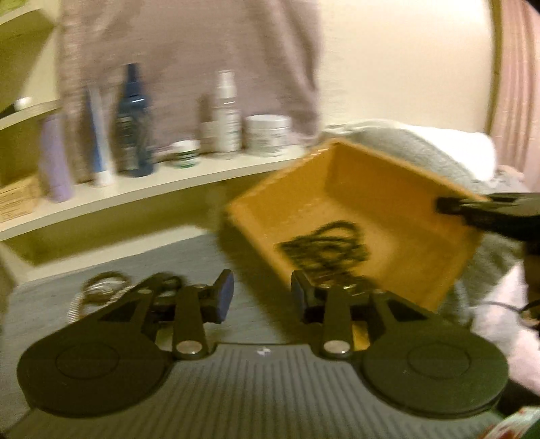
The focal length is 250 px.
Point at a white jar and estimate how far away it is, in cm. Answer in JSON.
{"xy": [269, 131], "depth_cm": 35.2}
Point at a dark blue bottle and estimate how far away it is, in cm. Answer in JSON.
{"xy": [134, 116], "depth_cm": 26.4}
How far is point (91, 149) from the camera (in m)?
0.276
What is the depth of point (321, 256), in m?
0.288
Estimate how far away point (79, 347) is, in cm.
4.8
